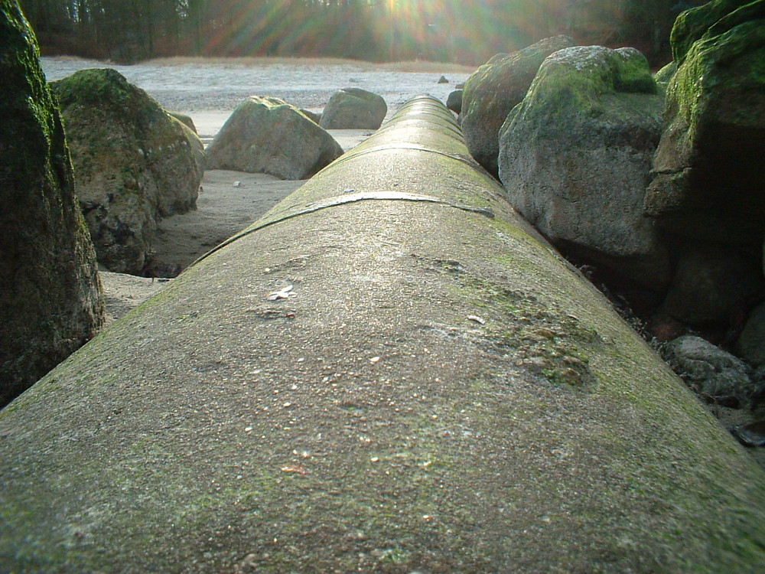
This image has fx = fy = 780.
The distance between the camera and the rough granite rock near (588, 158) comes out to 10 ft.
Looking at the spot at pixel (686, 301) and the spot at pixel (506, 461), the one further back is the spot at pixel (686, 301).
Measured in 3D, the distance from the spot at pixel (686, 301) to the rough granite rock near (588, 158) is 2 ft.
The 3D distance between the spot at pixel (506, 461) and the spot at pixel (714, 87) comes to 5 ft.
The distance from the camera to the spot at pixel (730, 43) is 9 ft.
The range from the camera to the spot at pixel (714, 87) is 9 ft.
